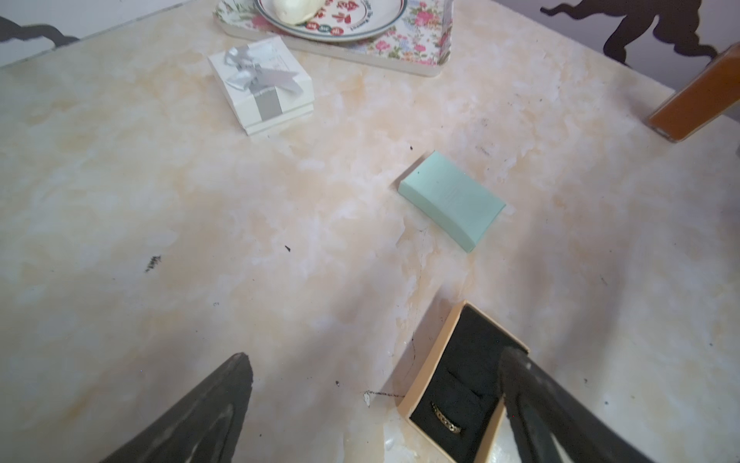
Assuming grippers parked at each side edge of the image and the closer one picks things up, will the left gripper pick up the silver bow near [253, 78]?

yes

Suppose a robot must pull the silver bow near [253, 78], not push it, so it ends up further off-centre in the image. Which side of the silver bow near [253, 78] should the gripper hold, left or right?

left

